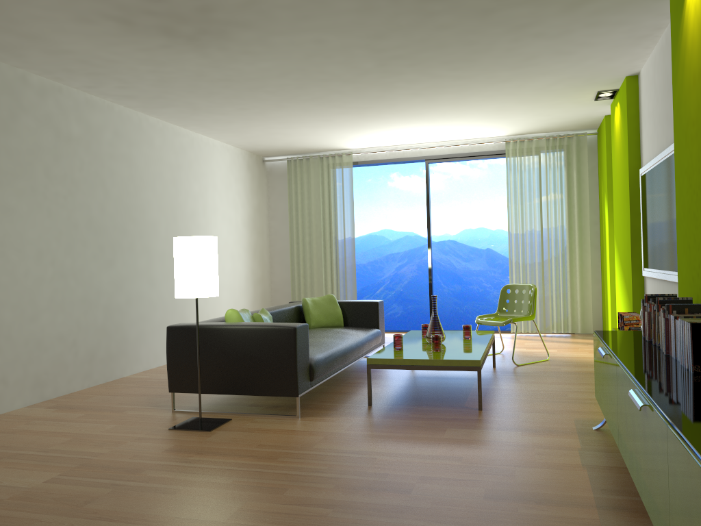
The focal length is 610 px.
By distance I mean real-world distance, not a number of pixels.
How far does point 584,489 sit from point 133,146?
5149 millimetres

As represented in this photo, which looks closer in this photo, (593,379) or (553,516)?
(553,516)

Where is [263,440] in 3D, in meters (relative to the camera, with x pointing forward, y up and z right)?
(3.63, -1.06, -0.52)

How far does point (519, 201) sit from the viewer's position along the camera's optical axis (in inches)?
315

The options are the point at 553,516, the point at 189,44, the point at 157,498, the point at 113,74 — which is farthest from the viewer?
the point at 113,74

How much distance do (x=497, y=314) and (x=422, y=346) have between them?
1.81m

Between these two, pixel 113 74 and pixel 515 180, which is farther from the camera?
pixel 515 180

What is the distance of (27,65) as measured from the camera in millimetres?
4679

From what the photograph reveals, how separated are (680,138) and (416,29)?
1834 millimetres

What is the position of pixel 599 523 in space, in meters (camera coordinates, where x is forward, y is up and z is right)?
(2.37, -1.02, 0.97)

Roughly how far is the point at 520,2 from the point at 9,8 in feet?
10.2

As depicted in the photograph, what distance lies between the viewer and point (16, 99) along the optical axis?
4.71m

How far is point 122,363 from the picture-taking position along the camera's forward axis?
19.1ft

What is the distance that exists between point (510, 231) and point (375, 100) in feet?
9.97

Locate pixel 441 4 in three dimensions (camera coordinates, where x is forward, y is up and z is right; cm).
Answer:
(379, 161, 57)

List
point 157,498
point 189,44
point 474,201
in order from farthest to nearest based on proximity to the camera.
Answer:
point 474,201 > point 189,44 > point 157,498

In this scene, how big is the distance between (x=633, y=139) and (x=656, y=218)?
3.59 feet

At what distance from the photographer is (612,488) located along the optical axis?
2.72 m

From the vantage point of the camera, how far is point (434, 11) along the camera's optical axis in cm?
390

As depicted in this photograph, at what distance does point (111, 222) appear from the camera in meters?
5.74

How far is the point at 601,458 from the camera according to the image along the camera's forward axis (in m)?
3.12

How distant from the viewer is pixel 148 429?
155 inches

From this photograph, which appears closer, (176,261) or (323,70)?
(176,261)
